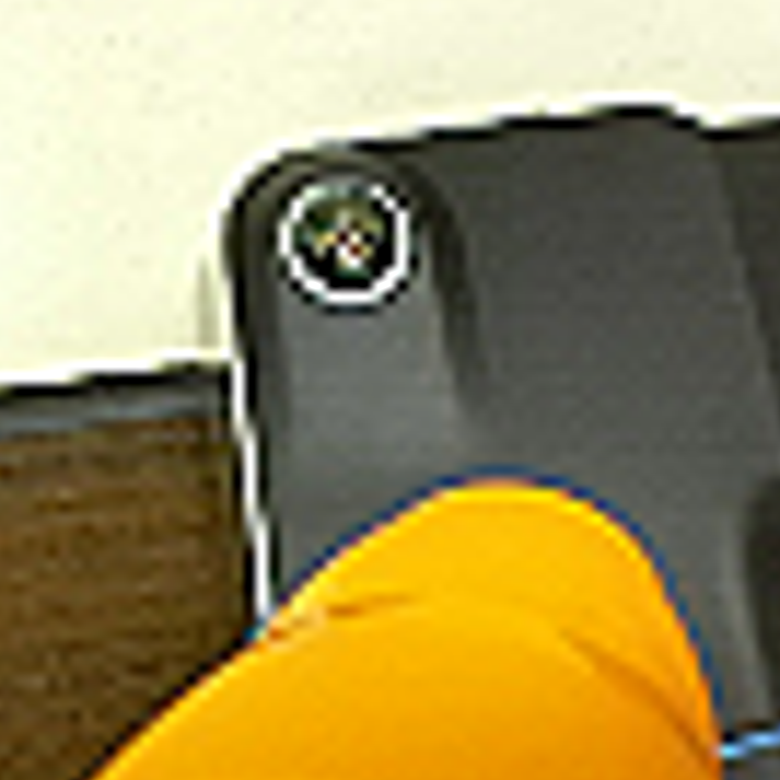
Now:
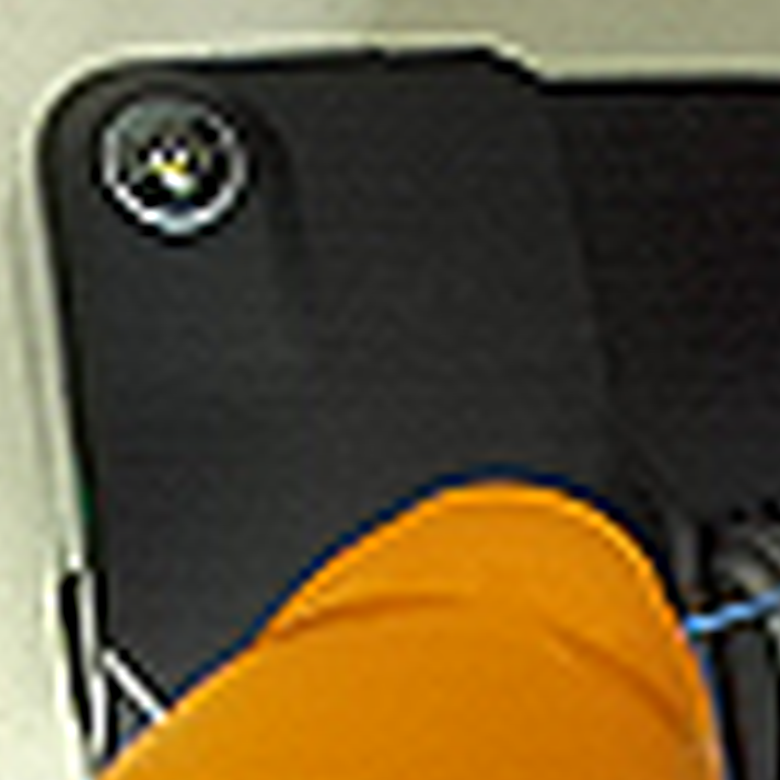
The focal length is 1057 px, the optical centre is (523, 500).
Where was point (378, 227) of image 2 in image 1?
[547, 287]
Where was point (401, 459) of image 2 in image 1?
hidden
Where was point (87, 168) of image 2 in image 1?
[269, 248]
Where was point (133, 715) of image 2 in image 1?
out of view
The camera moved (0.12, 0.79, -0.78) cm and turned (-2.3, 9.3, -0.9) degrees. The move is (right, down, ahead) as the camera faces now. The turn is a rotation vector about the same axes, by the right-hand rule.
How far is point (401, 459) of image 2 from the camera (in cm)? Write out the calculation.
Same point in image 1: hidden, so can't triangulate
Depth by eye ≈ 43.7 cm
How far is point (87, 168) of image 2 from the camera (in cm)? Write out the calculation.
Same point in image 1: (269, 248)
Lens distortion: small
Corrected for the turn = (269, 248) rotated by (2.3, -9.3, 0.9) degrees = (79, 182)
Disparity in y = 182 - 168 = 14 px
Pixels from centre = 182 - 500 = -318 px
Depth = (focal length * move down - pixels from centre * move ahead) / disparity = (1057 * 0.79 - (-318) * (-0.78)) / 14 = (835.03 - 248.04) / 14 = 586.99 / 14 = 41.9 cm
